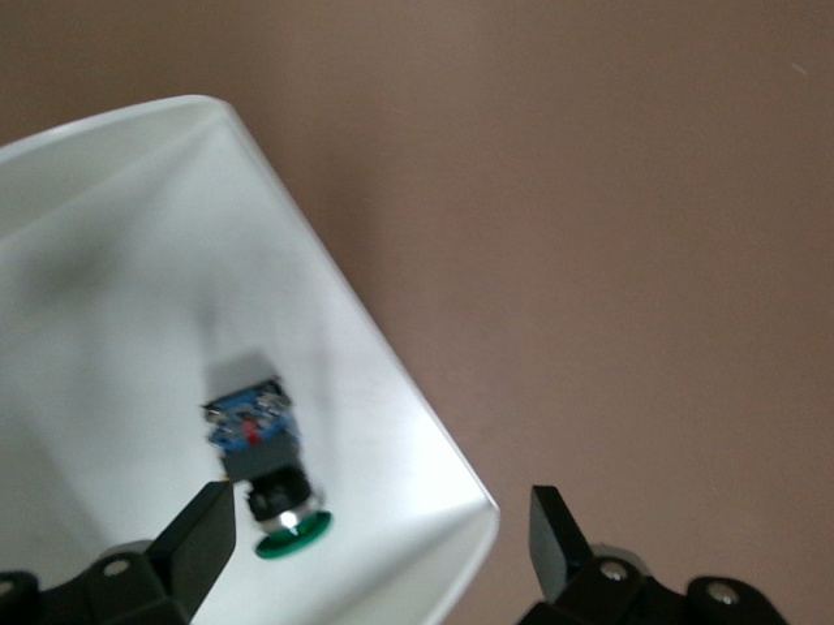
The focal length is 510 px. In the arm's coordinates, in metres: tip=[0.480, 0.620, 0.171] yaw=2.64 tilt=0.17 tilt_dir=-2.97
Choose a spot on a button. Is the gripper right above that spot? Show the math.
Button: pixel (269, 468)
Spot straight below the gripper: (372, 423)
Gap right in the image ≈ -0.053 m
Gap up in the image ≈ -0.019 m
Image right, in the arm's axes = (cos(yaw), sin(yaw)) = (cos(2.64), sin(2.64)) = (-0.877, 0.481)
Image up, in the arm's axes = (-sin(yaw), cos(yaw)) = (-0.481, -0.877)
Move = gap right × image right + gap up × image up = -0.053 × (-0.877, 0.481) + (-0.019) × (-0.481, -0.877) = (0.056, -0.009) m
New position = tip + move = (0.480, 0.620) + (0.056, -0.009) = (0.536, 0.611) m
Length of the move = √(0.056² + (-0.009)²) = 0.057 m
Lined up (within 0.02 m)? 0.057 ≥ 0.02, so no
